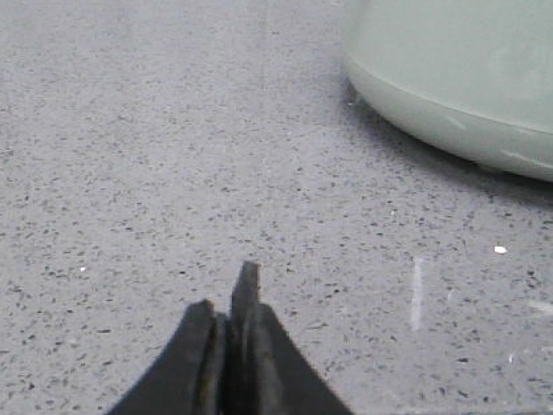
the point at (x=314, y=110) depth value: 37.4 centimetres
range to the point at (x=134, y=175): 29.9 centimetres
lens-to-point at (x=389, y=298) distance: 22.8 centimetres
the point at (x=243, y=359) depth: 11.1 centimetres
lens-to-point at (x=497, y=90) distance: 26.9 centimetres
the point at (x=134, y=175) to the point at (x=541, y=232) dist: 17.6 centimetres
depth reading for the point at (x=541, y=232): 27.0 centimetres
